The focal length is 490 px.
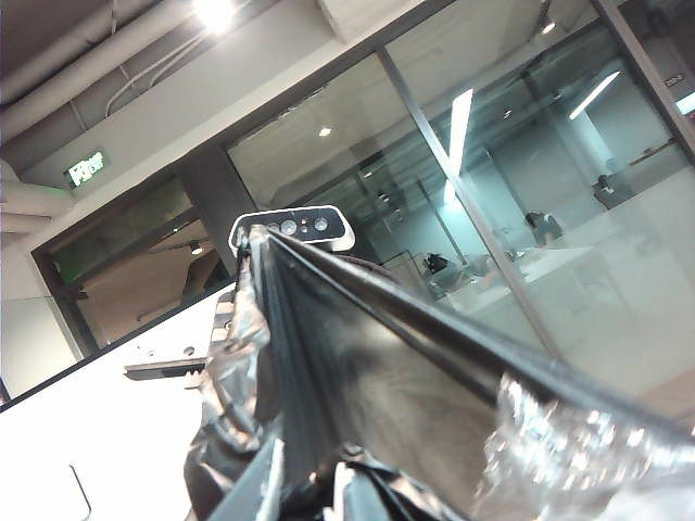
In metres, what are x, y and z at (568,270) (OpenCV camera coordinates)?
(1.149, 0.063, 2.654)

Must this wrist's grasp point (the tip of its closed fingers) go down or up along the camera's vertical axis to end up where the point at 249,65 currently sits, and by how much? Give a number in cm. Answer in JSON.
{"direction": "up", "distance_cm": 106.8}

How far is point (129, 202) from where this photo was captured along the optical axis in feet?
9.562

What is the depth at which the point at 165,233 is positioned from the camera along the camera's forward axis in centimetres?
294.5

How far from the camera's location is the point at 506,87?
3.106 metres

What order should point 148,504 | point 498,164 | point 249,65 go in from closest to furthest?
point 148,504 < point 249,65 < point 498,164

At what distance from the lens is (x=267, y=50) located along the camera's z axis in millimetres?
2622

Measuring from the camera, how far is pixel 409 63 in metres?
2.888

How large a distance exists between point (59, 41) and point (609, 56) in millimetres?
3023

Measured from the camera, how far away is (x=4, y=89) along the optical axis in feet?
8.408

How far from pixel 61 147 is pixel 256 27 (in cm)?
131.4

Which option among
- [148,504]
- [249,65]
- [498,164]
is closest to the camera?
[148,504]

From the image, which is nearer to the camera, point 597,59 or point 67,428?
point 67,428

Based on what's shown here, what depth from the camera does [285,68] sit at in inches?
103.04

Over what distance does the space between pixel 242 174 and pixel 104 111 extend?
843mm

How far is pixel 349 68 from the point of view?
276.5cm

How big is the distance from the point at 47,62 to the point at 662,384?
3.549 metres

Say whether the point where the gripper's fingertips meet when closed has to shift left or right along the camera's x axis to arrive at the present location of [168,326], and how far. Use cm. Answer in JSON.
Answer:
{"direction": "left", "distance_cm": 39.8}

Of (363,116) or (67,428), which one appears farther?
(363,116)

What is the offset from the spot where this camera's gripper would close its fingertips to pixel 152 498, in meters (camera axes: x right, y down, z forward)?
(-0.423, 0.478, 0.970)

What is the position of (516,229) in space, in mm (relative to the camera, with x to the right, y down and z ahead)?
(1005, -182, 3058)

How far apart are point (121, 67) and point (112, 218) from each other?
2.886ft

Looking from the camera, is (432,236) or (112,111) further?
(432,236)

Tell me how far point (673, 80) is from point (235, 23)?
242.9 centimetres

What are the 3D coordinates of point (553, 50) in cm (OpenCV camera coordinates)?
(122.2, -127.8, 304.1)

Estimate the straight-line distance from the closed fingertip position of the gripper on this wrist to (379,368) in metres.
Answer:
0.072

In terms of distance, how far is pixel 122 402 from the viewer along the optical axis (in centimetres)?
110.2
